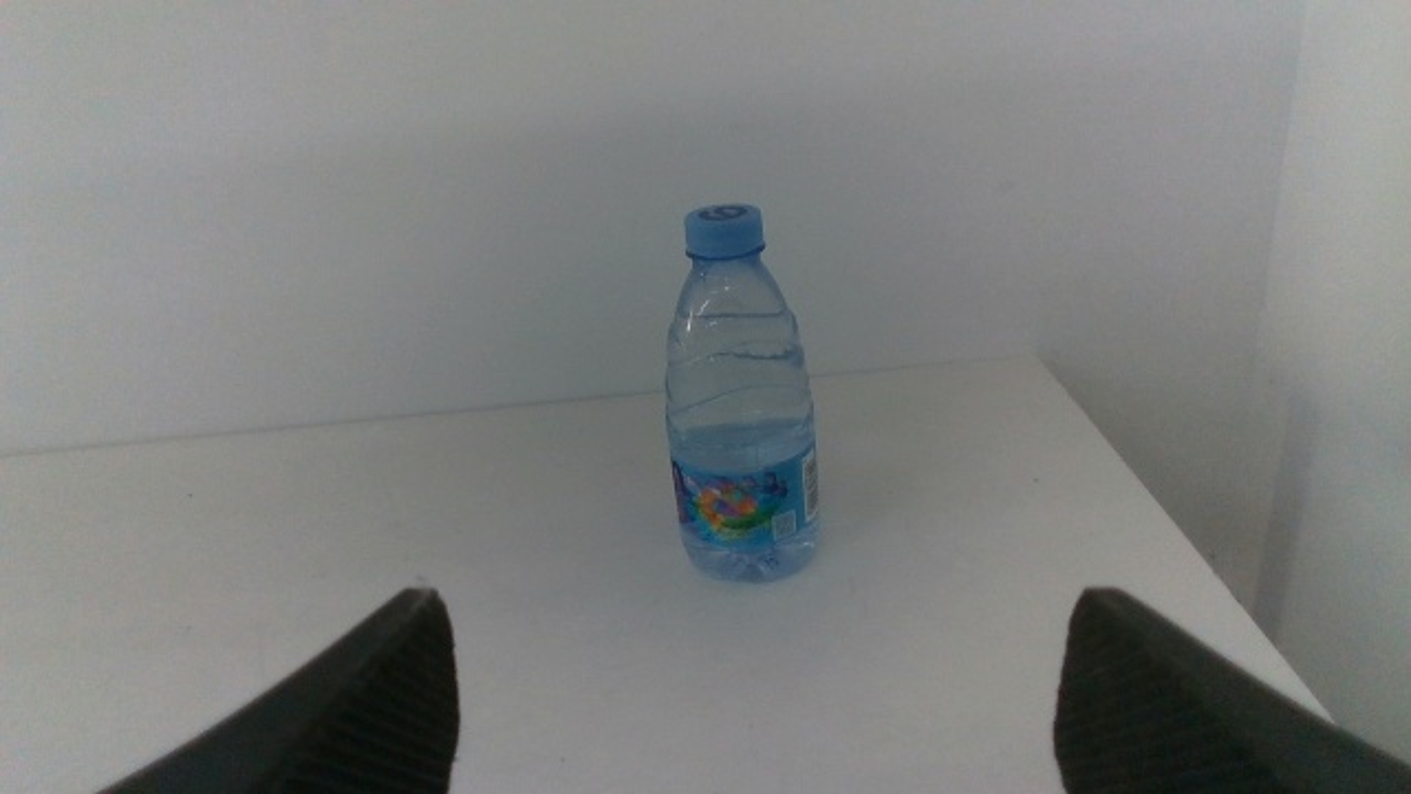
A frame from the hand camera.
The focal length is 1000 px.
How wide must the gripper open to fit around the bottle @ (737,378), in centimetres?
Around 6.0 cm, I'd say.
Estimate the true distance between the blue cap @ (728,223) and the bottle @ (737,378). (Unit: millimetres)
About 63 mm.
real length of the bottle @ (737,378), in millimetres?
Roughly 165 mm.
